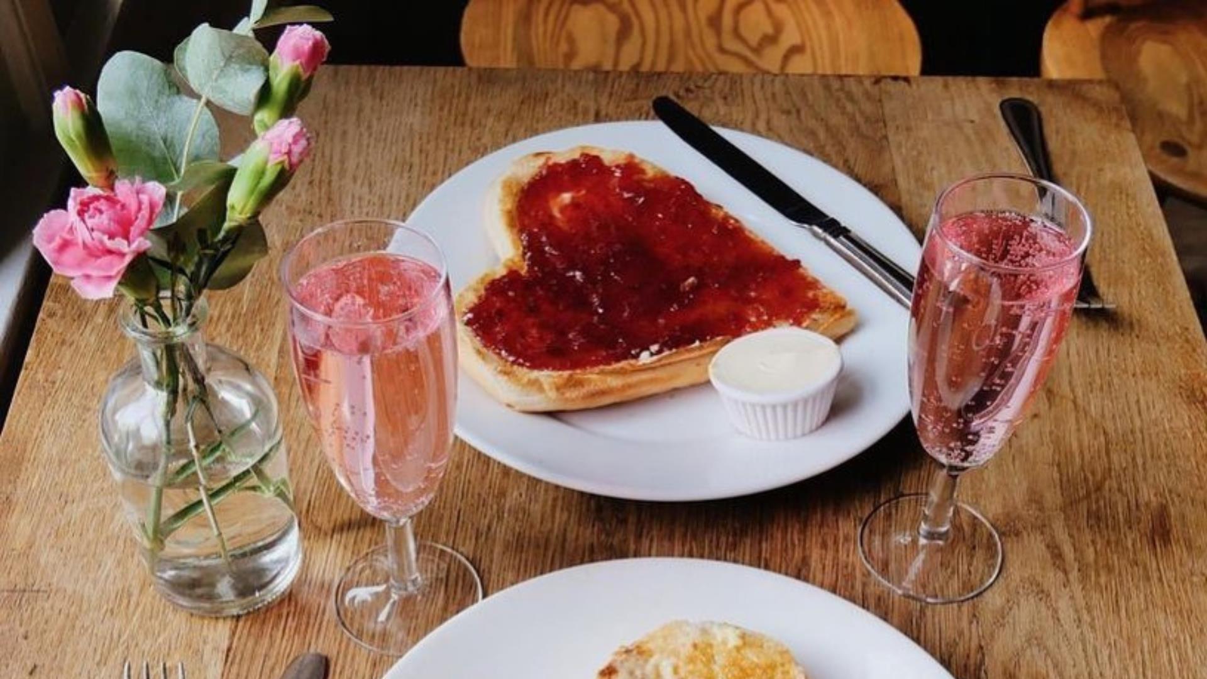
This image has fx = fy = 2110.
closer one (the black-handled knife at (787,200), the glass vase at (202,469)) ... the glass vase
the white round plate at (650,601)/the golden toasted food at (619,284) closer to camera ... the white round plate
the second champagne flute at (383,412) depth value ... 853 mm
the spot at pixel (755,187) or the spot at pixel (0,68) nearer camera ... the spot at pixel (755,187)
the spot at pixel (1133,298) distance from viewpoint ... 1092 mm
